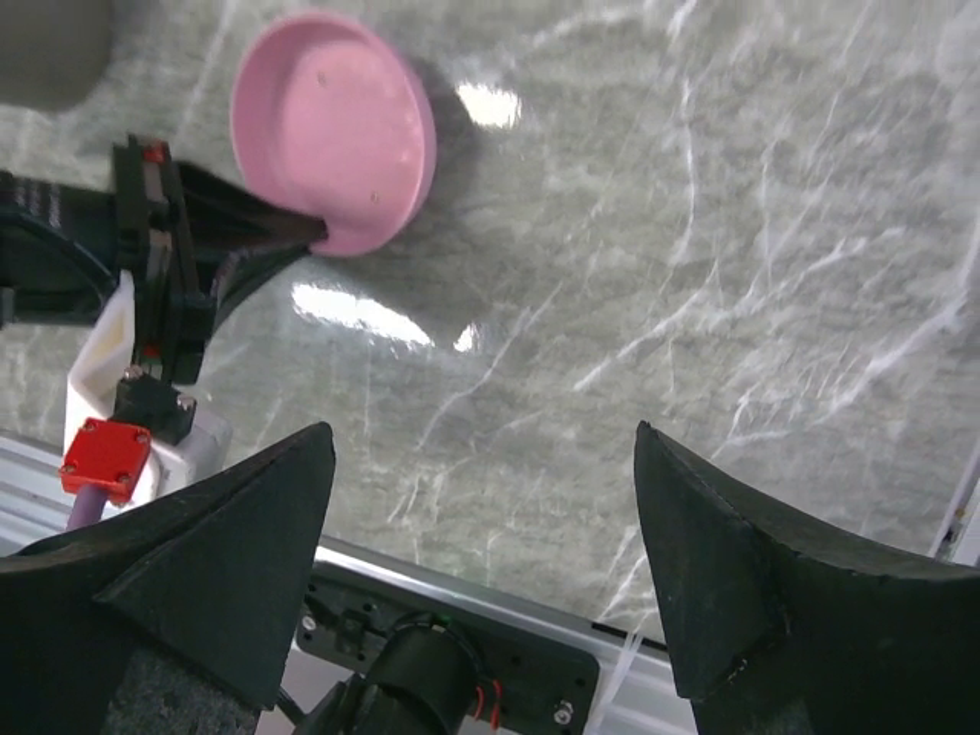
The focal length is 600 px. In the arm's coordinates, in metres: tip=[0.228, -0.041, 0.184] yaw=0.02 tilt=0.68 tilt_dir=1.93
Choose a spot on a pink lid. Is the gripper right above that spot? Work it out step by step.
Pink lid: pixel (331, 114)
Spot straight below the gripper: (583, 320)
Error right in the image ≈ -0.131 m
Error up in the image ≈ 0.106 m
Image right, in the arm's axes = (cos(yaw), sin(yaw)) = (cos(0.02), sin(0.02)) = (1.000, 0.020)
Image up, in the arm's axes = (-sin(yaw), cos(yaw)) = (-0.020, 1.000)
Move = error right × image right + error up × image up = -0.131 × (1.000, 0.020) + 0.106 × (-0.020, 1.000) = (-0.133, 0.103) m
Goal = tip + move = (0.228, -0.041) + (-0.133, 0.103) = (0.095, 0.062) m
Distance to move = √((-0.133)² + 0.103²) = 0.168 m
Lined up (within 0.02 m)? 0.168 ≥ 0.02, so no
